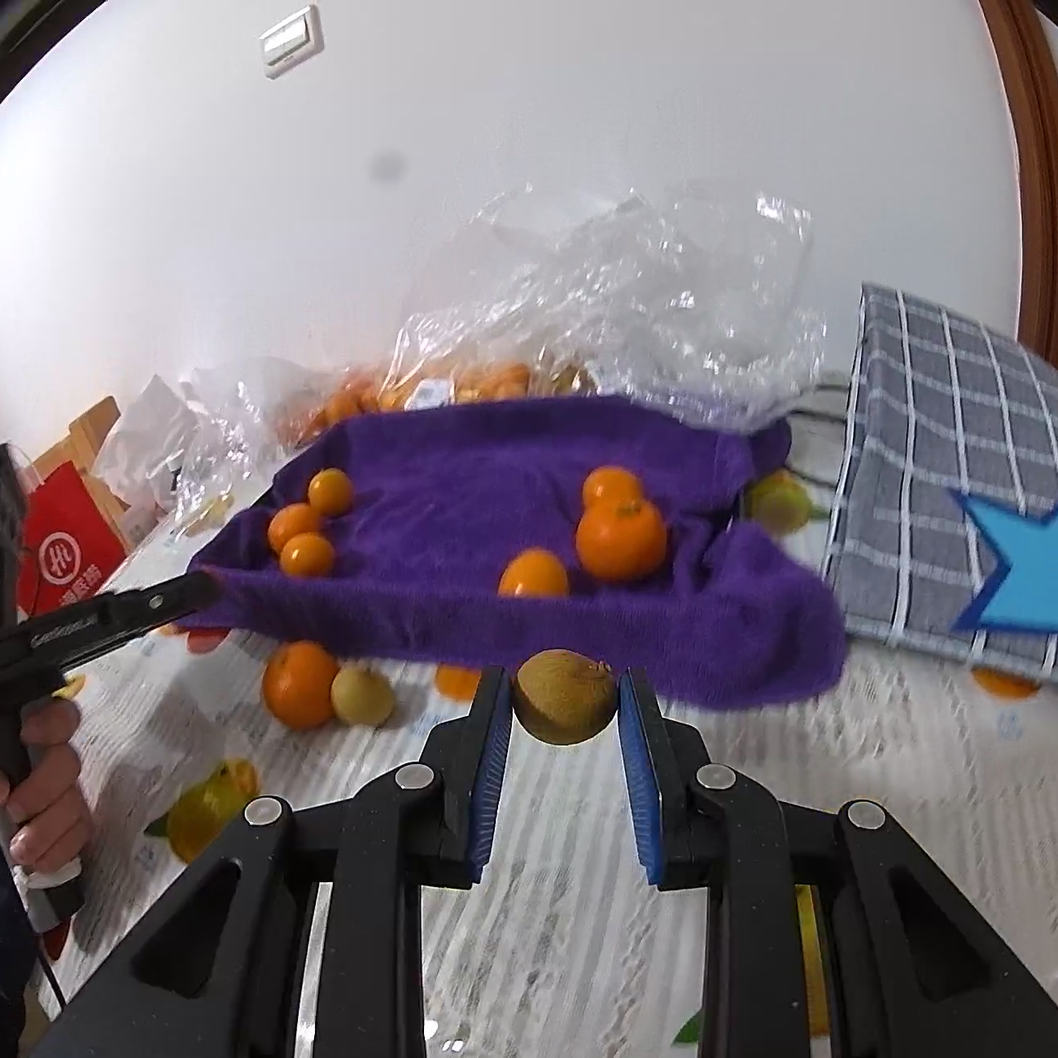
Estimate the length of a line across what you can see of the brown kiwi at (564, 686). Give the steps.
True size ≈ 2.3 cm
Edge pixels: (562, 651), (568, 746)
Size in the image = √((568 − 562)² + (746 − 651)²) = 95 px
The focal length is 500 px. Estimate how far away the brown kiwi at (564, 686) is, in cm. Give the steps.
Depth = focal length × true size / size in the image = 500 × 2.3 / 95 = 12.1 cm
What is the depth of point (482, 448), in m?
0.377
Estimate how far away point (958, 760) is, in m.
0.135
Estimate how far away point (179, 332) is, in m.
0.574
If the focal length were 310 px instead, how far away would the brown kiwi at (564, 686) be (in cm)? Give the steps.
Depth = focal length × true size / size in the image = 310 × 2.3 / 95 = 7.5 cm
